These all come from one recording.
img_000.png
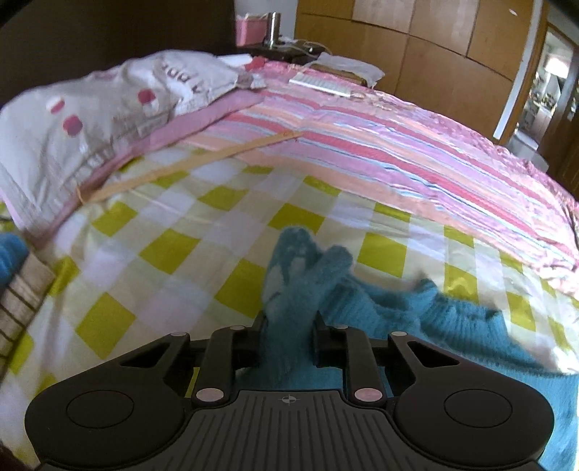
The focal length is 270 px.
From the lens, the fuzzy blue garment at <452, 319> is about 9.3 inches away.
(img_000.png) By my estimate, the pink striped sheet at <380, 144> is 20.8 inches from the camera.
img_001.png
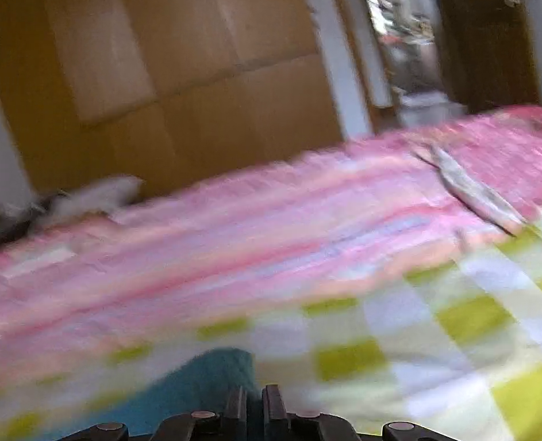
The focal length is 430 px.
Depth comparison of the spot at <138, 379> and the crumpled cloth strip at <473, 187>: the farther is the crumpled cloth strip at <473, 187>.
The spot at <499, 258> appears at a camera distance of 15.4 inches.
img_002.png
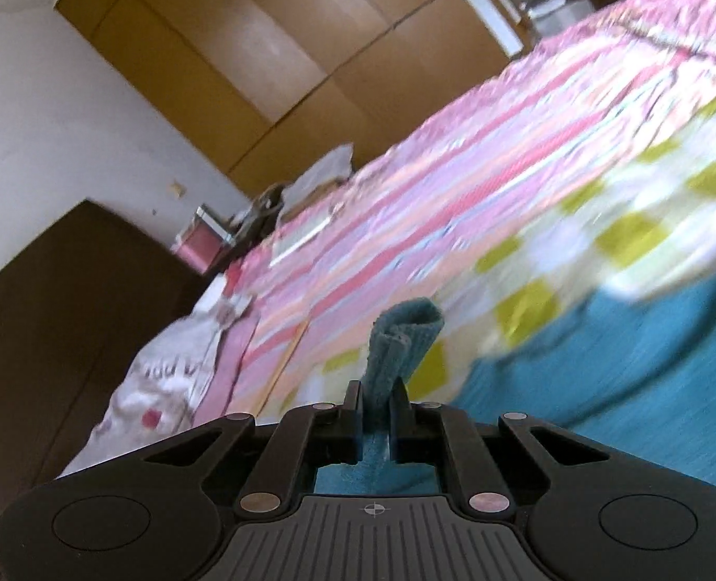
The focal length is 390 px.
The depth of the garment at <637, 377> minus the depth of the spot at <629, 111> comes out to -7.6 inches.
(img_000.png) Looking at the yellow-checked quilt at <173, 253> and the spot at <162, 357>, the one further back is the yellow-checked quilt at <173, 253>.
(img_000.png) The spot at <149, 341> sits 8.2 inches from the camera.
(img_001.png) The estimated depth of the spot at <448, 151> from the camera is 31.6 inches.
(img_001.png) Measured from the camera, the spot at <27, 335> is 23.1 inches away.
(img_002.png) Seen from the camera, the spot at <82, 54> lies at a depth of 59.3 inches.
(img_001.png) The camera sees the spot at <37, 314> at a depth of 25.9 inches.
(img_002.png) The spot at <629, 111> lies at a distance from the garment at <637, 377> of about 15.5 inches.
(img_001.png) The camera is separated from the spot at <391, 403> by 10.4 inches.
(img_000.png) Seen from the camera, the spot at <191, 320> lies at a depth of 8.9 inches.
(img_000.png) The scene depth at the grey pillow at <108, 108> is 12.9 inches.
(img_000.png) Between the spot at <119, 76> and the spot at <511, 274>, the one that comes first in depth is the spot at <511, 274>.
